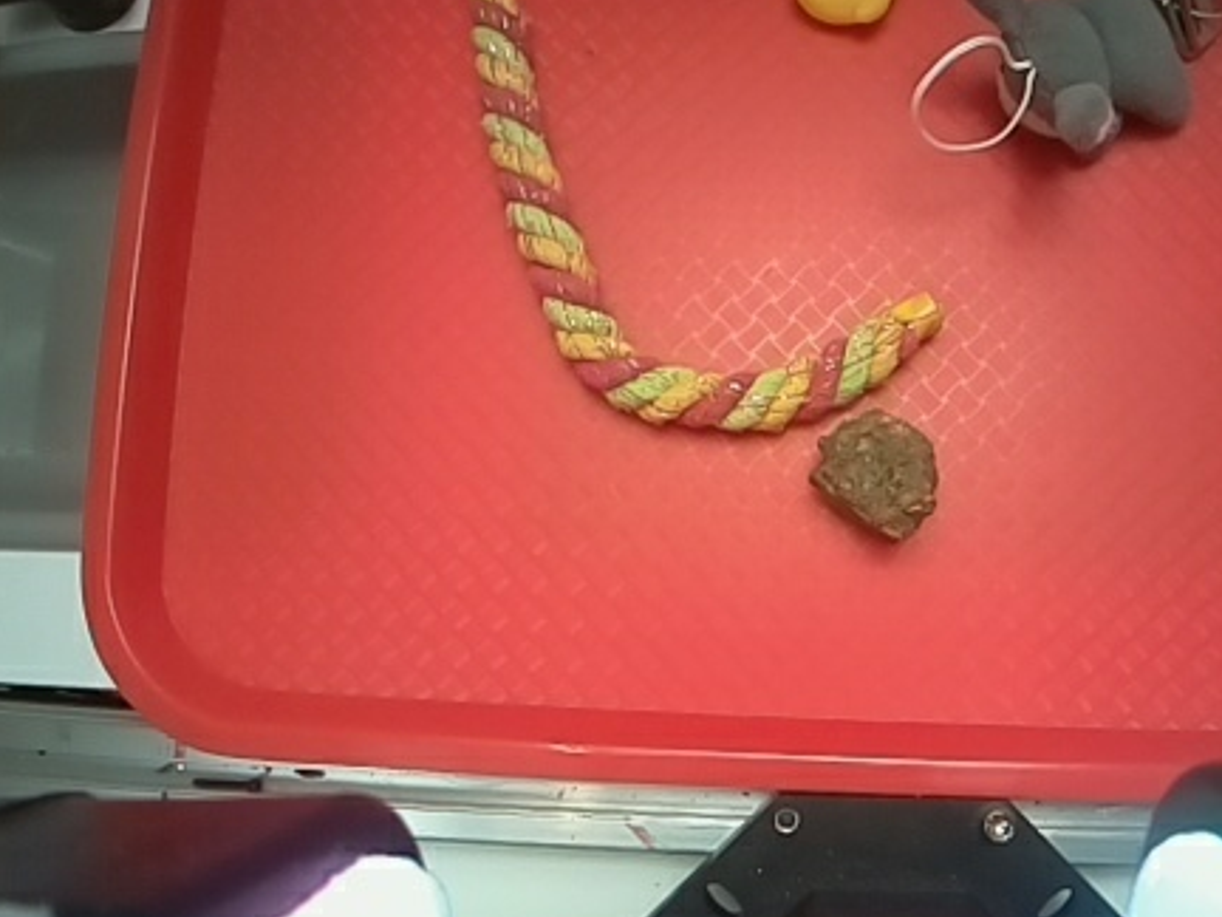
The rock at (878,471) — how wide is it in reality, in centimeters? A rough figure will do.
4 centimeters
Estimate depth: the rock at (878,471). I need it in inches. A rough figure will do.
10 inches
